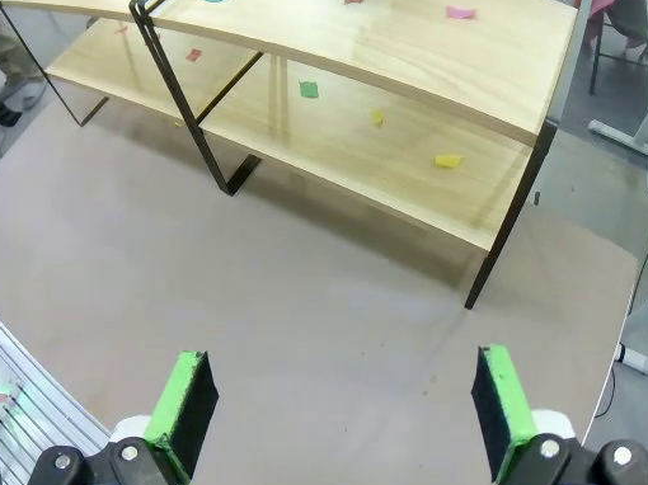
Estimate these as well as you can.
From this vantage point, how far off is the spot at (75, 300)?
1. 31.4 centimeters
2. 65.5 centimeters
2

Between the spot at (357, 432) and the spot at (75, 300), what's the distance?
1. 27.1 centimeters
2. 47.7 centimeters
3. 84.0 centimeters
2

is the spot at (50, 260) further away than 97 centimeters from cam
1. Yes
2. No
2

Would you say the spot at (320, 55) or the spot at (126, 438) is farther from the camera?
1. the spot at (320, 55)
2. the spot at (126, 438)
1

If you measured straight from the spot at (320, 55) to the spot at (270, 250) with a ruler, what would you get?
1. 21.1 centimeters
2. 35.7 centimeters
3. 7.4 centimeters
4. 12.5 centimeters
2

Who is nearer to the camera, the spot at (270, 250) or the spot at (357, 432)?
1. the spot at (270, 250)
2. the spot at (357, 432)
2

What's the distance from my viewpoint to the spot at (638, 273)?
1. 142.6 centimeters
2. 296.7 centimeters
1

